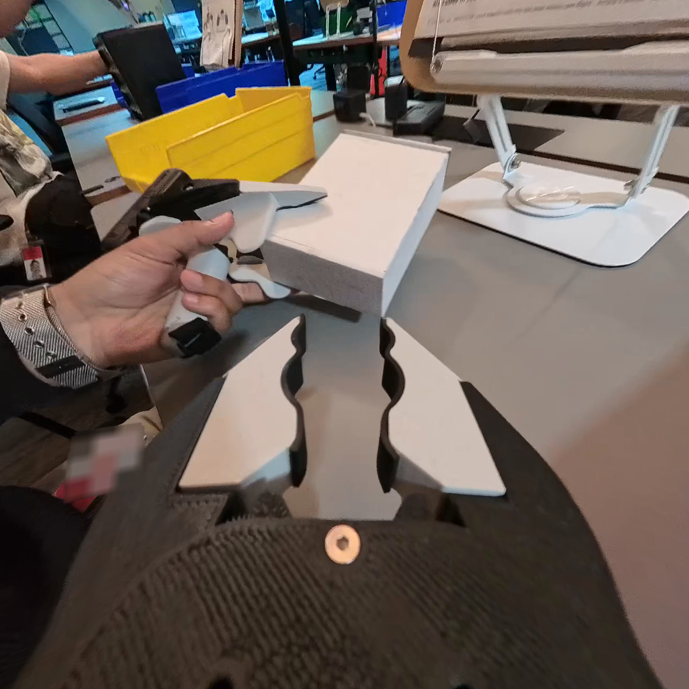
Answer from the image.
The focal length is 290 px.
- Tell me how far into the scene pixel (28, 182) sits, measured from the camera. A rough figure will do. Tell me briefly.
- Along the camera's viewing axis, pixel (28, 182) is 86 cm out.
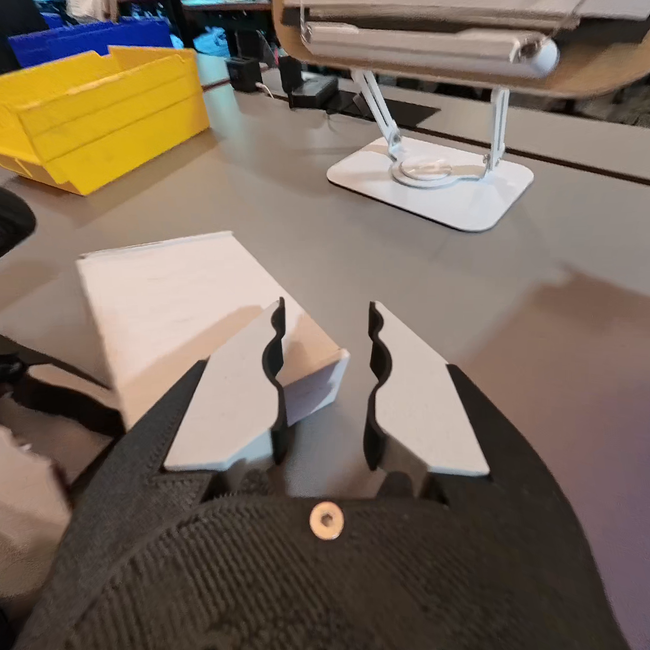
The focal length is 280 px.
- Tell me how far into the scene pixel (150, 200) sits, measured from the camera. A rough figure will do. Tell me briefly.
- Along the camera's viewing axis, pixel (150, 200) is 38 cm out.
